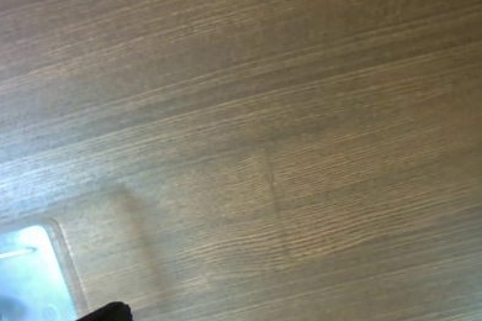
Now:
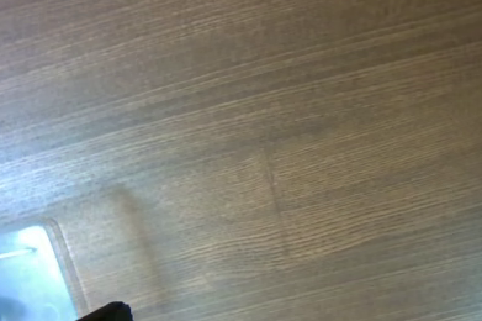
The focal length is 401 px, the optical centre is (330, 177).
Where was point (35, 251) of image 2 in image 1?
[35, 250]
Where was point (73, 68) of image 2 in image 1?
[73, 68]
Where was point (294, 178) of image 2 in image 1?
[293, 178]
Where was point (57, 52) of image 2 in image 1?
[57, 52]
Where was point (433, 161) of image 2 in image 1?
[432, 160]
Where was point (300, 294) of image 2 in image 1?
[299, 294]
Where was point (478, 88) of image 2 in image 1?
[478, 88]
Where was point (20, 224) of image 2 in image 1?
[20, 223]
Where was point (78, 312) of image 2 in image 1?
[78, 312]
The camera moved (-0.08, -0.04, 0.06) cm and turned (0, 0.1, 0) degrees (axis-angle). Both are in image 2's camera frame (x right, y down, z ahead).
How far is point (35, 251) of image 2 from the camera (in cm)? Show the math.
Match in image 1: (35, 250)
Lens distortion: small
Corrected for the turn = (35, 250) rotated by (0, -0.1, 0) degrees = (34, 250)
Parallax in x = 34 - 35 = -1 px, too small to triangulate
Depth ~ 33.8 cm
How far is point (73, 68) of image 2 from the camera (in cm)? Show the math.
Match in image 1: (73, 68)
Lens distortion: small
Corrected for the turn = (73, 68) rotated by (0, -0.1, 0) degrees = (72, 68)
Parallax in x = 72 - 73 = -1 px, too small to triangulate
Depth ~ 33.0 cm
